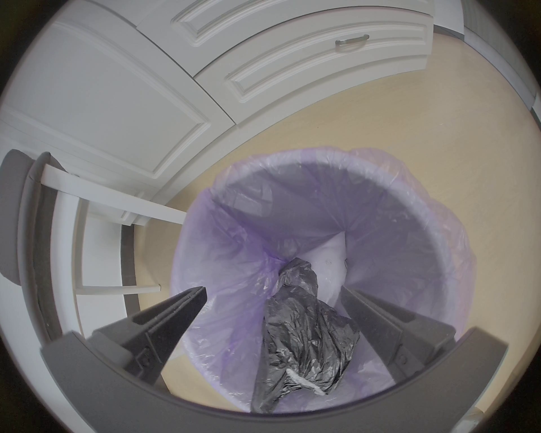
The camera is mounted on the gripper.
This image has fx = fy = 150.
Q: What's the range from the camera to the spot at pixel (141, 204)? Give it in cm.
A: Maybe 19.0 centimetres.
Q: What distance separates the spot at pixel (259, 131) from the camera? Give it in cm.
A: Depth: 44.4 centimetres.
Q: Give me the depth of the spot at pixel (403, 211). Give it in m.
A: It's 0.066 metres away.
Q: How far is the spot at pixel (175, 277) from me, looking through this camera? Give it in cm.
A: It's roughly 12.8 centimetres from the lens.
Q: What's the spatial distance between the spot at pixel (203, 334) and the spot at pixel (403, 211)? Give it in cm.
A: About 19.9 centimetres.
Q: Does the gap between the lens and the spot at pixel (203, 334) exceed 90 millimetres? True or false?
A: True
